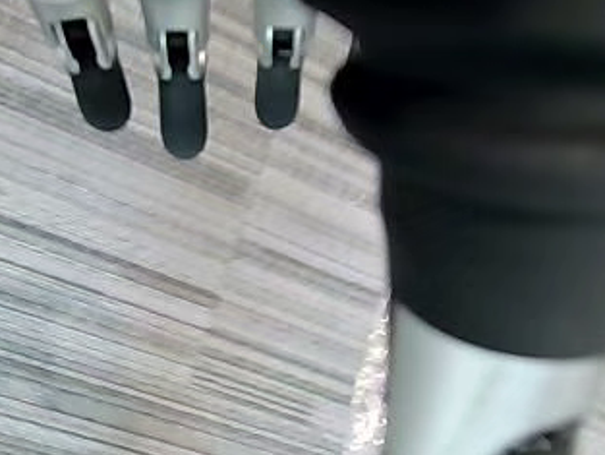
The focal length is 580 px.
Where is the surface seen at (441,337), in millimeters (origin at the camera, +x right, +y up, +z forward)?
(18, -14, 78)

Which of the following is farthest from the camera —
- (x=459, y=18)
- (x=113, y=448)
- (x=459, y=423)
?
(x=113, y=448)

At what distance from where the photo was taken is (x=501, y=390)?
0.077 m

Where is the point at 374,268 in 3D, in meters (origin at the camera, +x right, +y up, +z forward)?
(0.079, -0.045, 0.668)

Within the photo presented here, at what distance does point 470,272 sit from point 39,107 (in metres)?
0.544

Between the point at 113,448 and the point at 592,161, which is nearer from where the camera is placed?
the point at 592,161

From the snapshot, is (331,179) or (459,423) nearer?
(459,423)

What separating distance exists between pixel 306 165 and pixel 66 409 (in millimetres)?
345

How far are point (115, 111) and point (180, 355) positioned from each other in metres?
0.429

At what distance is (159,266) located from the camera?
57.0cm

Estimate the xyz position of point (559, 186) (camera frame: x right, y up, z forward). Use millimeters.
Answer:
(26, 4, 63)

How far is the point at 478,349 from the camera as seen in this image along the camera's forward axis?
75mm

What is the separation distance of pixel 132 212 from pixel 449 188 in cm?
53.0

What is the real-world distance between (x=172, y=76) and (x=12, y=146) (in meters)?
0.410

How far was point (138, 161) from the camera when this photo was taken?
0.569 metres

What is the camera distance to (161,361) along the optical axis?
1.847 ft

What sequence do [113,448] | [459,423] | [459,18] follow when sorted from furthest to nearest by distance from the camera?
[113,448], [459,423], [459,18]

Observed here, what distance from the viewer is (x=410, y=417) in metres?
0.087

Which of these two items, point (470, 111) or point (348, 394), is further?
point (348, 394)

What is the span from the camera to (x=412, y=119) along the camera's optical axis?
6.6 cm

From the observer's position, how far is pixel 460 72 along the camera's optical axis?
0.208 ft

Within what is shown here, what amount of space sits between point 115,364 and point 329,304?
233 mm

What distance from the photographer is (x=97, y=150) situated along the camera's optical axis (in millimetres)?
553
